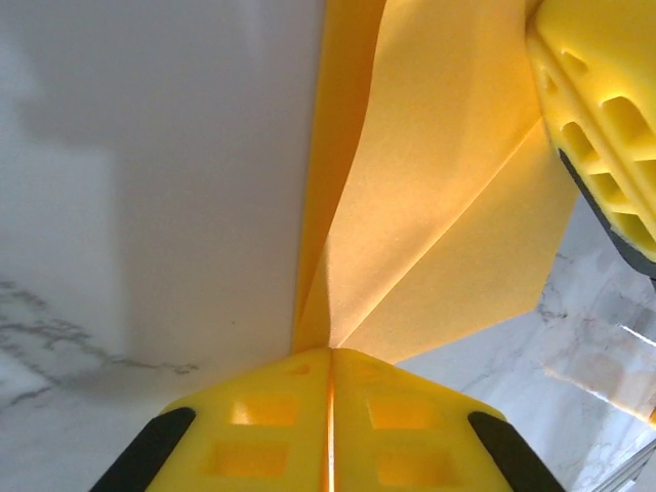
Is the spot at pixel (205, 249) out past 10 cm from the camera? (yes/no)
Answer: No
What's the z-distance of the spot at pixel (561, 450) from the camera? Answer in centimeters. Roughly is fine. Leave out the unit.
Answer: 25
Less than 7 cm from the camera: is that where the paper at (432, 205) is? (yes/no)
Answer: No
